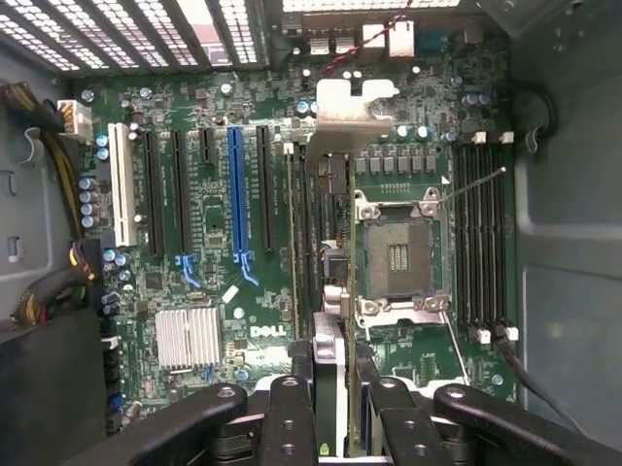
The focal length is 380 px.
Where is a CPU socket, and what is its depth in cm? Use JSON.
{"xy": [397, 257], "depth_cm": 28.6}
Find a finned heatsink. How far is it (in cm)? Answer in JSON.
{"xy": [188, 337], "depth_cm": 27.6}
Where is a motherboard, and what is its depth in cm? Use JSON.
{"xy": [208, 262], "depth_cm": 28.2}
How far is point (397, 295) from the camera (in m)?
0.285
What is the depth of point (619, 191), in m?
0.197
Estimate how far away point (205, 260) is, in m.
0.282
